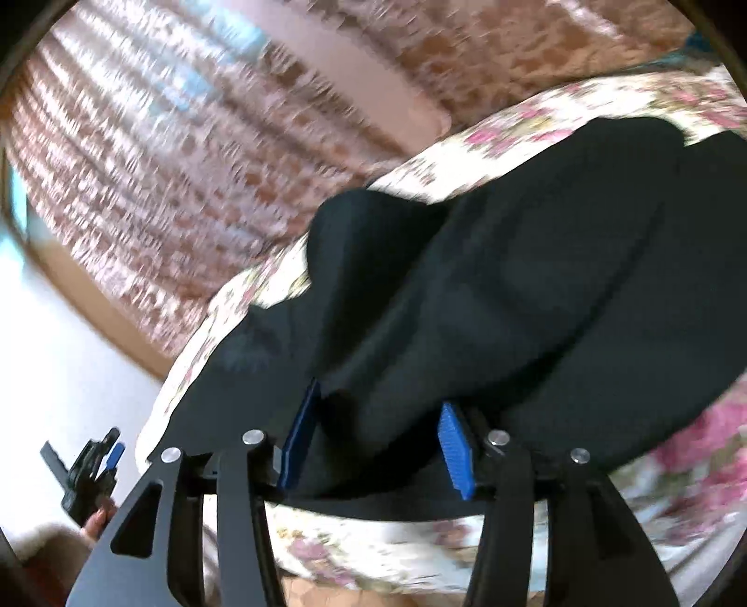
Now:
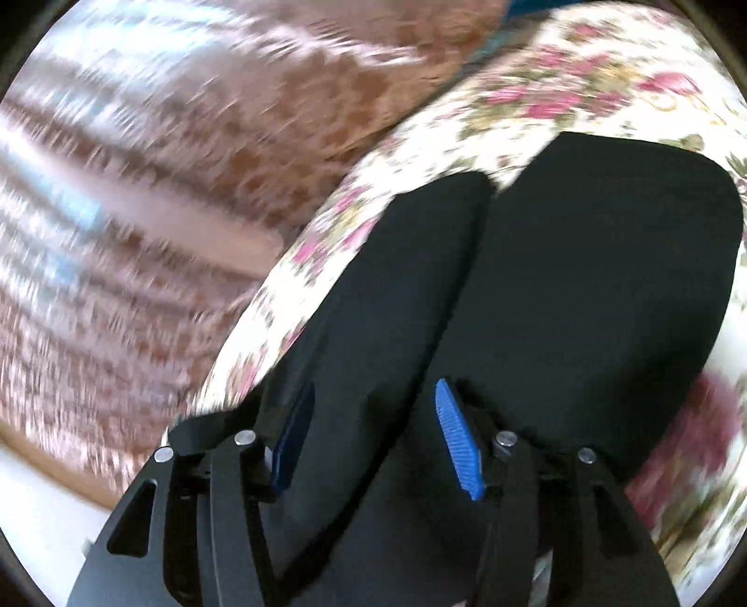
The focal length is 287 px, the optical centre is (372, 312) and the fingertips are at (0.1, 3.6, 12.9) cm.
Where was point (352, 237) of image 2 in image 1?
[544, 136]
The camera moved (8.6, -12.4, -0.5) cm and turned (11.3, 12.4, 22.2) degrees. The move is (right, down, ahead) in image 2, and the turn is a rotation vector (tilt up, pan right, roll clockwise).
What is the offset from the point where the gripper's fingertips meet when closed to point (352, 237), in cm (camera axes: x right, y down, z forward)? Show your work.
Match in image 1: (544, 136)
Lens distortion: too large to triangulate
Depth by eye ≈ 33.5 cm
Right of the camera ≈ -2.4 cm
Down from the camera ≈ -8.9 cm
From the fingertips = (right, down, depth) − fingertips = (-2.4, -8.9, 33.5) − (0.1, 3.6, 12.9) = (-2.5, -12.5, 20.6) cm
Would the fingertips close on that exact spot? no
